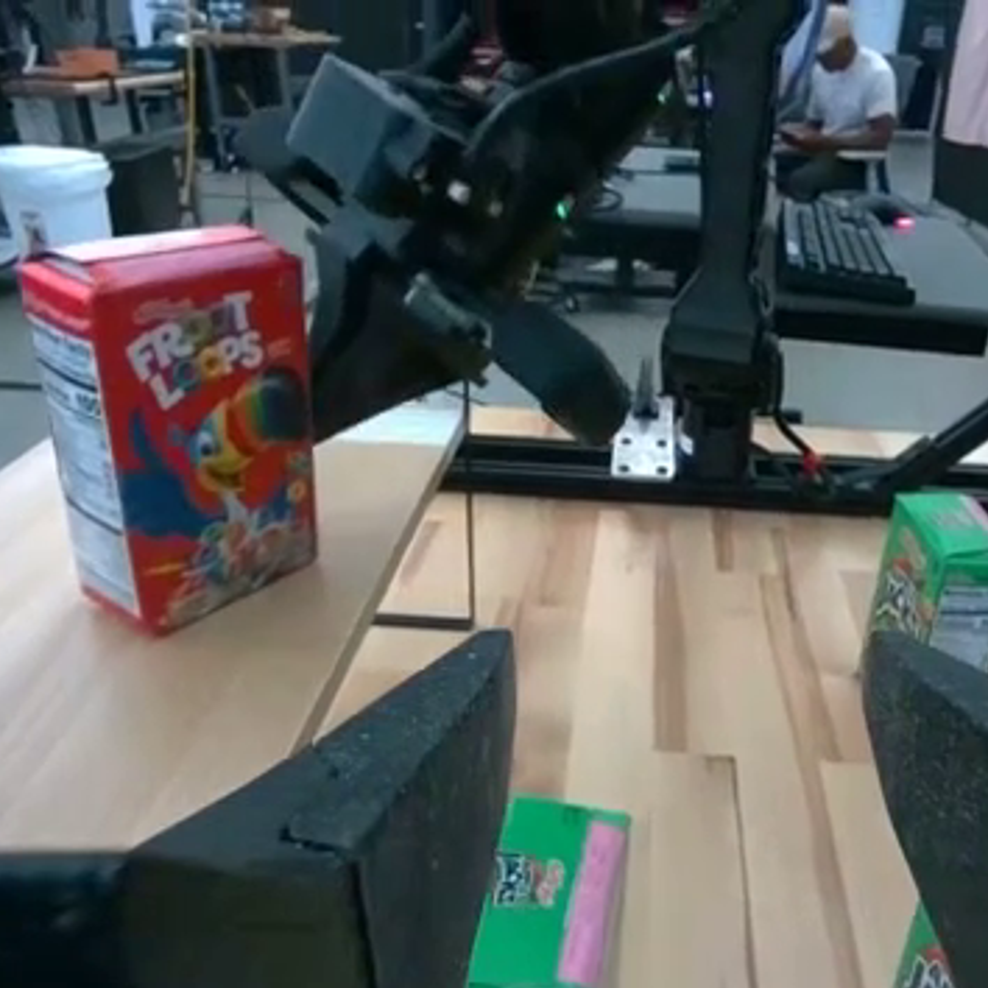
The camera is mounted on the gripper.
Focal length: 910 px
| more distant of the red cereal box at 166,311 / the white bin at 48,180 | The white bin |
| the green box at 953,567 ↔ the white bin at 48,180 distance | 401 cm |
| object length the red cereal box at 166,311 | 13 cm |
